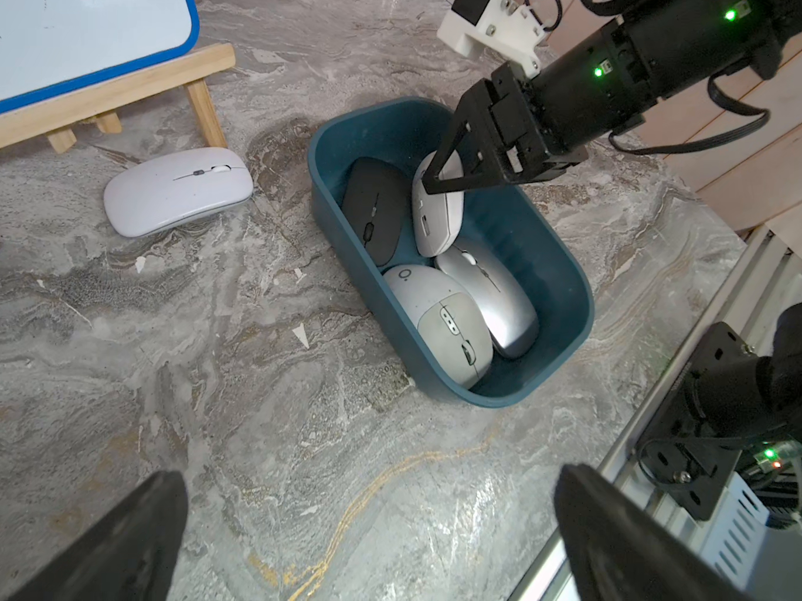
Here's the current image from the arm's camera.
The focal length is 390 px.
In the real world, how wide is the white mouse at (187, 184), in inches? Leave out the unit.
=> 2.2
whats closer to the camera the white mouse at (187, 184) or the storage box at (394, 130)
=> white mouse
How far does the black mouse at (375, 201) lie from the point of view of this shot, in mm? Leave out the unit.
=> 345
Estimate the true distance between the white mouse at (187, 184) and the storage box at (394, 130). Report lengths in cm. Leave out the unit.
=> 18.5
